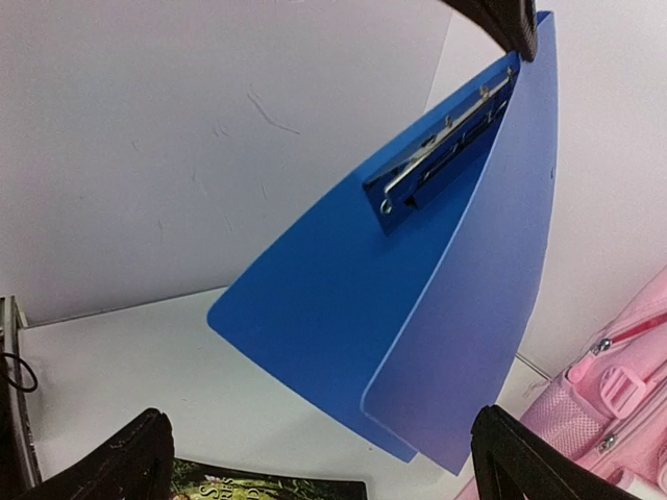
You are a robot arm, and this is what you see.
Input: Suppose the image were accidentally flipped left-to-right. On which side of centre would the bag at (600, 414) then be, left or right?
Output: left
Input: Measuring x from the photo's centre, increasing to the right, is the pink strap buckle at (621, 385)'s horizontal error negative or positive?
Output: positive
